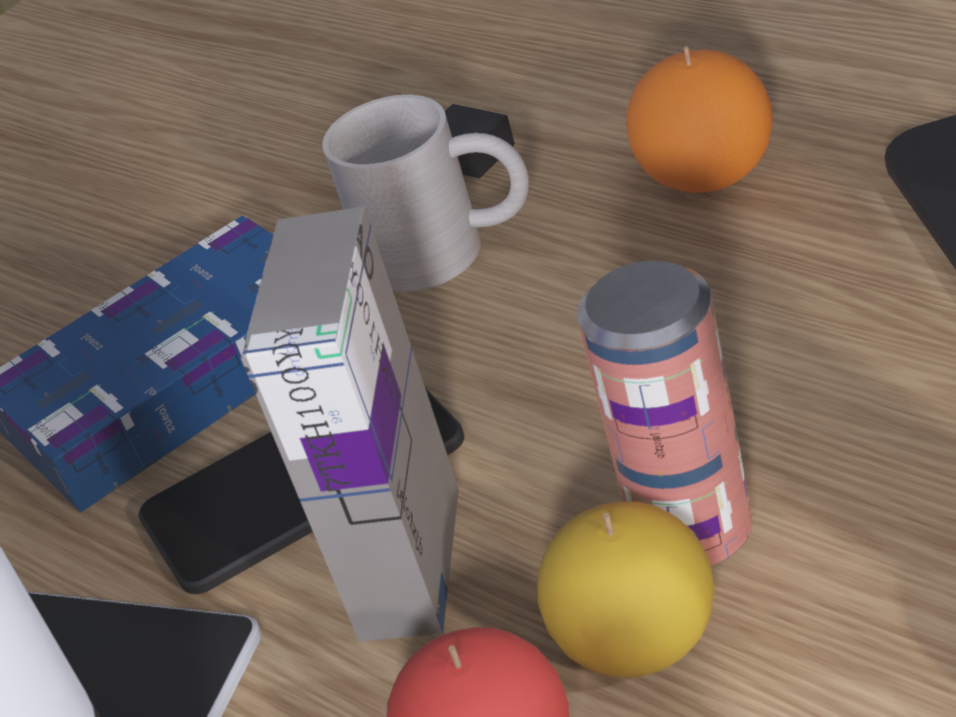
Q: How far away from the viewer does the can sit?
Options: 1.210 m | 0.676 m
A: 0.676 m
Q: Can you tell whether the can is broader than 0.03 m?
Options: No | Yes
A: Yes
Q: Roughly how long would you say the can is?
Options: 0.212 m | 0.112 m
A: 0.112 m
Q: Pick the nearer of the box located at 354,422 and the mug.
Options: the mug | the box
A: the box
